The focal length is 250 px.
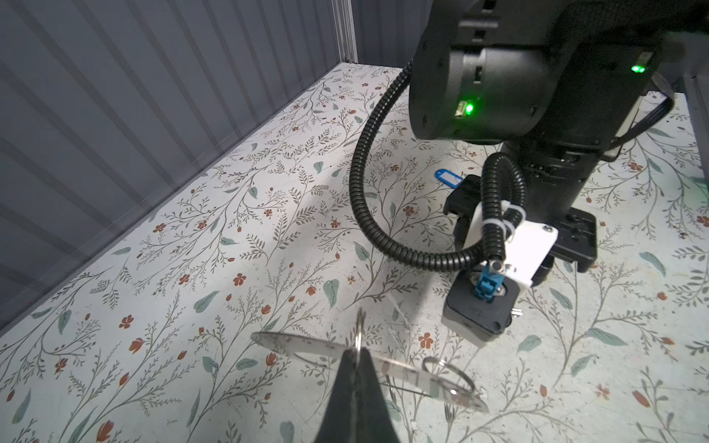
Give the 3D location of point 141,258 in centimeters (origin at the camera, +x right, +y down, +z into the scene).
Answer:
(-31.6, 5.1, 36.8)

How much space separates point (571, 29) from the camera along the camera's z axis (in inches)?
4.30

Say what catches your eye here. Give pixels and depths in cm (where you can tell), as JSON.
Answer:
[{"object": "small wire ring", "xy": [447, 374]}, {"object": "blue tag", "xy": [449, 178], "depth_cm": 37.4}]

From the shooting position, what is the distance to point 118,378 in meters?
0.268

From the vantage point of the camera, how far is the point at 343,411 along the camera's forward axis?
66mm

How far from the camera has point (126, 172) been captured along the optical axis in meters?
0.414

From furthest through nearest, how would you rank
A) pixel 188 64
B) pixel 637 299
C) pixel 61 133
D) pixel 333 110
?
pixel 333 110, pixel 188 64, pixel 61 133, pixel 637 299

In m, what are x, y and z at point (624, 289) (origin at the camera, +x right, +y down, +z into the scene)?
(0.272, 0.064, 0.250)

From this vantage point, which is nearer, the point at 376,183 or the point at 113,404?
the point at 113,404

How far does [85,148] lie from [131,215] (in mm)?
115

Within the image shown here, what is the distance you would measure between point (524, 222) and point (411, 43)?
658 mm

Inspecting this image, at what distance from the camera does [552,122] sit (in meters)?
0.143

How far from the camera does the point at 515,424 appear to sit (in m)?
0.202

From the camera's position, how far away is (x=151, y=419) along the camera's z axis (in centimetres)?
24.1

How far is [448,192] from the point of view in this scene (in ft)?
1.187

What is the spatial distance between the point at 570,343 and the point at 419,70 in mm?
261

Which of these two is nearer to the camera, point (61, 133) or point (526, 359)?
point (526, 359)

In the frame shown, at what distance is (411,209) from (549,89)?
0.236 metres
